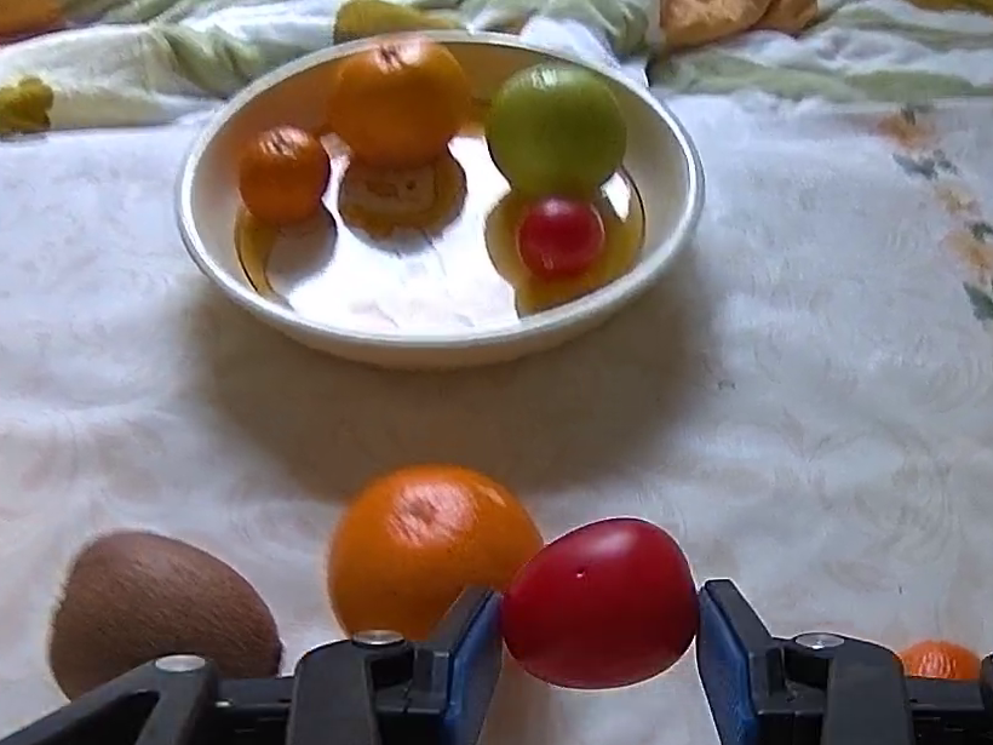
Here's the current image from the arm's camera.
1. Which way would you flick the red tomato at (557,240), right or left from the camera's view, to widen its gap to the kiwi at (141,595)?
right
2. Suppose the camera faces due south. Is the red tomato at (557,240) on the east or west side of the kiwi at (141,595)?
west
